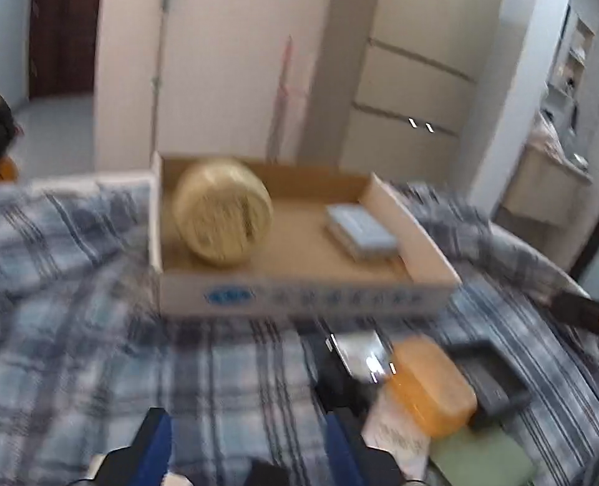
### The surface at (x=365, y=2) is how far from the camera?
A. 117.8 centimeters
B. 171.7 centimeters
A

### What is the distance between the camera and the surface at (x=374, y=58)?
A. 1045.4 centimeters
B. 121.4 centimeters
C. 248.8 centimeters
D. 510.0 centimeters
B

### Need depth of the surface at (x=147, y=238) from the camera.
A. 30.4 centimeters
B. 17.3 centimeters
A

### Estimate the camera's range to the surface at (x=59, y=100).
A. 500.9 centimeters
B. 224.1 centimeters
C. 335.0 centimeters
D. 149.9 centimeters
C

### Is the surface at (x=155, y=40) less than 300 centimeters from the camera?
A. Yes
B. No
A

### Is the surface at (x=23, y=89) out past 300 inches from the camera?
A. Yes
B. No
B

